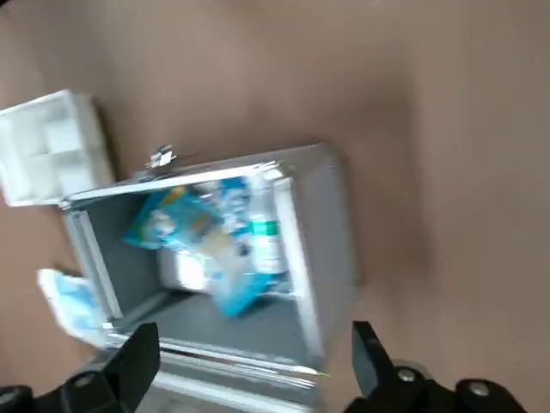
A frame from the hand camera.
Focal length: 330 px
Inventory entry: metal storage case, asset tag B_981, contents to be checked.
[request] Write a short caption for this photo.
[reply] Open case holding blue packets
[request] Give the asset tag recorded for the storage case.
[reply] B_981
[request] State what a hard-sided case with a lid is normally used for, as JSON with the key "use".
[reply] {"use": "storing, carrying and protecting items"}
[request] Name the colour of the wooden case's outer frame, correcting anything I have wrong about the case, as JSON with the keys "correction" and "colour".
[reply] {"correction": "The case looks metallic, not wooden", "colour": "silver"}
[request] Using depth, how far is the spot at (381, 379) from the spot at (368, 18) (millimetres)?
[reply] 269 mm
